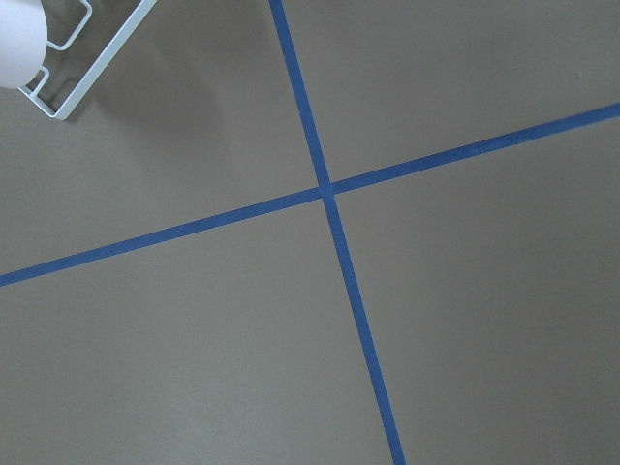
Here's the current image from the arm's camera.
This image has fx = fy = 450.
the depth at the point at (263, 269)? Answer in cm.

38 cm

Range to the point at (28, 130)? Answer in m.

0.40 m

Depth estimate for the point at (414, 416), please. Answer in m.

0.38 m

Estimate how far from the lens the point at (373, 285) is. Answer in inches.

15 in

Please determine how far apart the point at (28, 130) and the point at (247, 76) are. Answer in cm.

20 cm

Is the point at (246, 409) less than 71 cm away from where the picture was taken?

yes

